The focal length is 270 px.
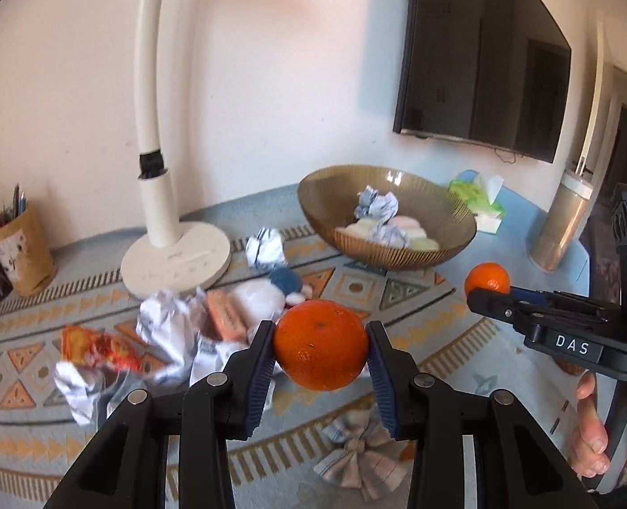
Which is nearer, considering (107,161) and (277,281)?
(277,281)

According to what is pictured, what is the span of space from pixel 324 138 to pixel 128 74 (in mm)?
339

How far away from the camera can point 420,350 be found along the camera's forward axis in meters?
0.257

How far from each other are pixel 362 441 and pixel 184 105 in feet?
1.439

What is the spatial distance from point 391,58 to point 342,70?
11.0cm

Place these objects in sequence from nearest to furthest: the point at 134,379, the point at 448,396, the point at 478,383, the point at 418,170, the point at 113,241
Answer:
the point at 448,396 → the point at 134,379 → the point at 478,383 → the point at 113,241 → the point at 418,170

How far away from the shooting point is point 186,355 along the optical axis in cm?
18.2

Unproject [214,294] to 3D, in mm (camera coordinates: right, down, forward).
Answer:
(-92, 37, 243)

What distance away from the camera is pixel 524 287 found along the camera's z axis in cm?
35.1

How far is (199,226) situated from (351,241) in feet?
0.755

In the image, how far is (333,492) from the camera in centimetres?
14.4

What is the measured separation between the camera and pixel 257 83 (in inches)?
13.50

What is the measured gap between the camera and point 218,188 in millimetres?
415

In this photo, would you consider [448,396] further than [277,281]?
No

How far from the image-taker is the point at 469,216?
1.198ft

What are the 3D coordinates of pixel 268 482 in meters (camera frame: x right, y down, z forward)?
(-0.035, 0.168, 0.148)

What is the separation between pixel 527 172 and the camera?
2.939 ft

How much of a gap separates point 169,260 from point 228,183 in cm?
16.5

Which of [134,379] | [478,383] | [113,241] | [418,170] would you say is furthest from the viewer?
[418,170]

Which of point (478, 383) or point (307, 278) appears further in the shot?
point (307, 278)

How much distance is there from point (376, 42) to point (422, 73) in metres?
0.115

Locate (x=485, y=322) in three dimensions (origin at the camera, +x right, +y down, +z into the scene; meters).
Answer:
(0.216, 0.085, 0.289)

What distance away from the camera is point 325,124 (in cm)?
43.2
